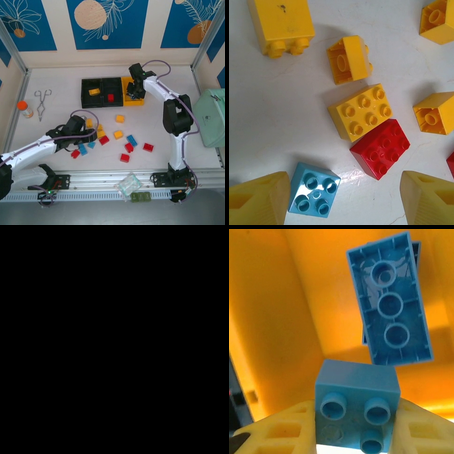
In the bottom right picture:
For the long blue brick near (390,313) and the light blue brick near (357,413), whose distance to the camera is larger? the long blue brick
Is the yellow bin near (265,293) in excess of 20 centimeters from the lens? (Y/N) N
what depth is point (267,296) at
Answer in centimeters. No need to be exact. 12 centimeters
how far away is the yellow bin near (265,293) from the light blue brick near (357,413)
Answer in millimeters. 86 millimeters
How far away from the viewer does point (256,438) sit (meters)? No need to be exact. 0.06 meters
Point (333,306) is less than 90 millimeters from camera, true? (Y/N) N
